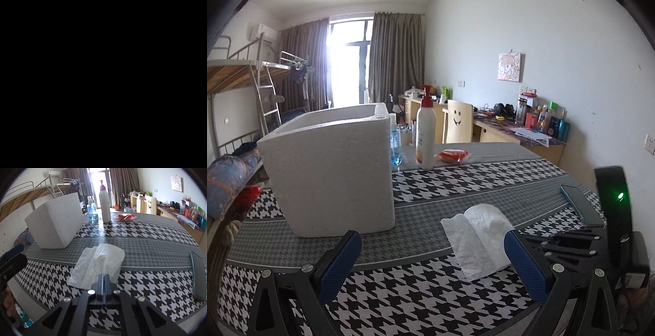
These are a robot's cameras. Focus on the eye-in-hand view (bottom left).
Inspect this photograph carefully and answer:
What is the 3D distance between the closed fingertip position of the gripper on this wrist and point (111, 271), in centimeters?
1.6

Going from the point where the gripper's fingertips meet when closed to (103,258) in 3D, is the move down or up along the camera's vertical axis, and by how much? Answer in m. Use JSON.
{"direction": "up", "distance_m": 0.031}

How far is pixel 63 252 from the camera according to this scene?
0.224 meters

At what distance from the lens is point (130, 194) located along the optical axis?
6.542 feet

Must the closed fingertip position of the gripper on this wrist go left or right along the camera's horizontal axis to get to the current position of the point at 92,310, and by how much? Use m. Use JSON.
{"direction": "left", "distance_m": 0.019}

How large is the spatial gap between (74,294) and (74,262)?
8.3 cm

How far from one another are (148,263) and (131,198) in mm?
2756

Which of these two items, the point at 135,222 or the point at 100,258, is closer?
the point at 100,258

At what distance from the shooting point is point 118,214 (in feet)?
1.296

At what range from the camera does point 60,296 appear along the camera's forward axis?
0.129 m

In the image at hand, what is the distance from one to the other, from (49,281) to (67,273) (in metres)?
0.054

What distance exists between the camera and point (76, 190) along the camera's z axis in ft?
8.349

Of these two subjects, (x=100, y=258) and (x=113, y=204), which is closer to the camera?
(x=100, y=258)

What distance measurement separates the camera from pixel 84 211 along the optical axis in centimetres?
297.9

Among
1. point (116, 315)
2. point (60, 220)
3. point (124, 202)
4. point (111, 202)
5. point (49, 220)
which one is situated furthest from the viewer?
point (111, 202)

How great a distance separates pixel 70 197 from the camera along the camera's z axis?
0.202m

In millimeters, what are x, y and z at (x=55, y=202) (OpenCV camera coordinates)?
(-130, -145, 148)

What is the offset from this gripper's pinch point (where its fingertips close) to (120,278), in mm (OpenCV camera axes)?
(30, 6, 17)

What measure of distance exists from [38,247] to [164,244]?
515mm

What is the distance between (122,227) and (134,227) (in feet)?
0.165

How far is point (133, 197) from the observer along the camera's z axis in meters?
1.779

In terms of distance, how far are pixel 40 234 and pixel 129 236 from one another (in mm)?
297

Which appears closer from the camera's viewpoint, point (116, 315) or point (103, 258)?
point (116, 315)

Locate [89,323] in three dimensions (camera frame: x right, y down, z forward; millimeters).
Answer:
(-23, 109, 92)

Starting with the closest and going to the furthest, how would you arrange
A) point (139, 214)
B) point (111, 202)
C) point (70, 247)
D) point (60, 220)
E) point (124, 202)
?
1. point (60, 220)
2. point (70, 247)
3. point (139, 214)
4. point (124, 202)
5. point (111, 202)

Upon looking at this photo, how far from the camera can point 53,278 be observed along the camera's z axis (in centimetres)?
16.2

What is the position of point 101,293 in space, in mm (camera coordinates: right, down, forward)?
(-2, 39, 75)
